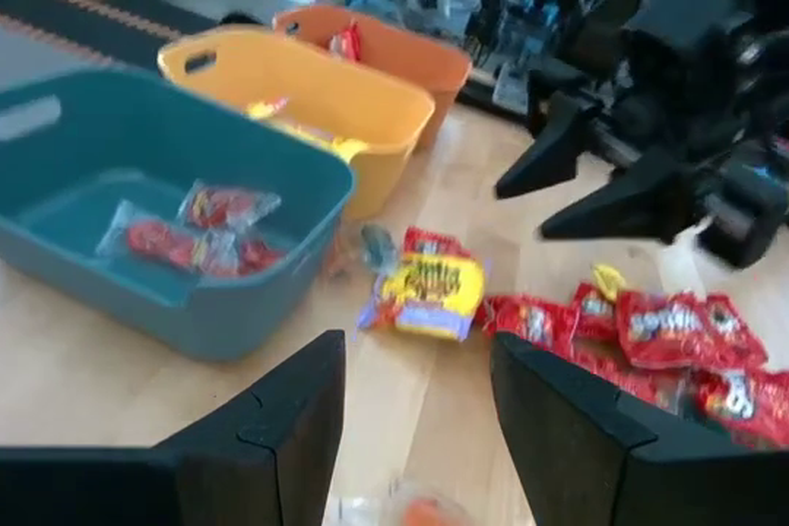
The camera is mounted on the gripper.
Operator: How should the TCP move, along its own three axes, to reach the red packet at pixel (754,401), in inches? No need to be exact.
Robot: right: 9; down: 5; forward: 6
